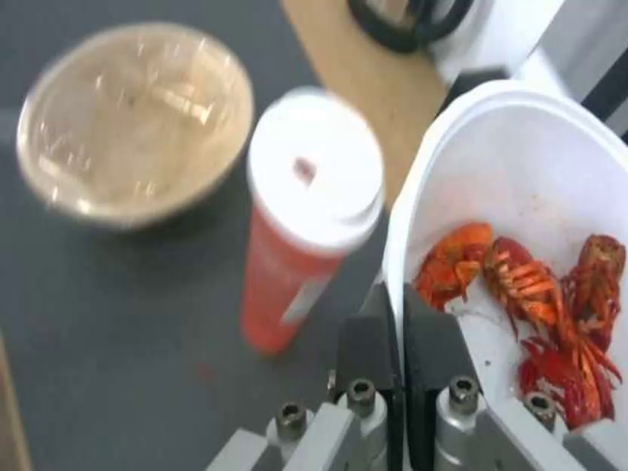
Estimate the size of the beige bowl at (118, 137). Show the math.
True size: about 21.3 cm
Opposite edges: (41, 198), (229, 51)
Size in pixels = sqrt((229 - 41)^2 + (198 - 51)^2) = 239 px
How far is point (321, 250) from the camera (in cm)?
22.3
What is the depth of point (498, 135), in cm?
18.9
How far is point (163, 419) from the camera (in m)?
0.318
